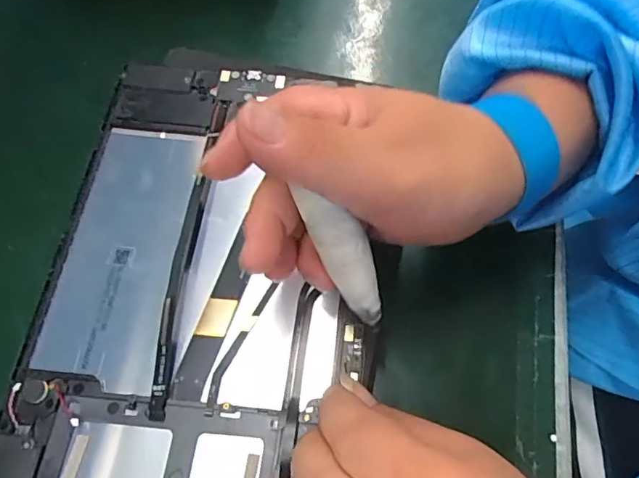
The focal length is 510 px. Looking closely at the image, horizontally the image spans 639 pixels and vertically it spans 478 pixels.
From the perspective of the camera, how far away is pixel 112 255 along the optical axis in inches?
9.92

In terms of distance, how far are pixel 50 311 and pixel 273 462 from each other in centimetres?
12.4

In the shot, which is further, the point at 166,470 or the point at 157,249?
the point at 157,249

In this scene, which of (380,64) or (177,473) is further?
(380,64)

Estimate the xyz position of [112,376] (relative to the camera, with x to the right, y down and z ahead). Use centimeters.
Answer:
(-9.0, 6.1, 22.6)

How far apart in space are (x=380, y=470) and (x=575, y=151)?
15.1 cm

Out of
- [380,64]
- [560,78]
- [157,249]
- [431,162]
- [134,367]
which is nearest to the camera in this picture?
[431,162]

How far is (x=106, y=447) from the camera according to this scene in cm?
21.3

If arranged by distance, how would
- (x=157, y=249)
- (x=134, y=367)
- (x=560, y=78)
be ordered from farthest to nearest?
(x=157, y=249)
(x=134, y=367)
(x=560, y=78)

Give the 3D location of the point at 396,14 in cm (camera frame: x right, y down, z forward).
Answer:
(5.3, -15.3, 35.3)

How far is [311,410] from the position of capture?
8.37 inches

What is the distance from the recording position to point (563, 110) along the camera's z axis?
20.2 cm

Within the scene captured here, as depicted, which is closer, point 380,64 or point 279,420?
point 279,420

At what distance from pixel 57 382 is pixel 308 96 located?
0.532 ft

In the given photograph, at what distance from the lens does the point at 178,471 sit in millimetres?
207

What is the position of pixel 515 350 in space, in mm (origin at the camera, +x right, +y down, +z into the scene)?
(101, 57, 248)

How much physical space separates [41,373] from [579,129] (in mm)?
251

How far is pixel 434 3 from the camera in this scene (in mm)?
362

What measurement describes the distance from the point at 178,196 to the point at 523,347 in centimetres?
19.1

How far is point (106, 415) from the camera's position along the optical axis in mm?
218

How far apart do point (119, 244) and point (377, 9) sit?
23.2 cm

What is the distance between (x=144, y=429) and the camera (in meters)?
0.215

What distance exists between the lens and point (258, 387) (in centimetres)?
21.8
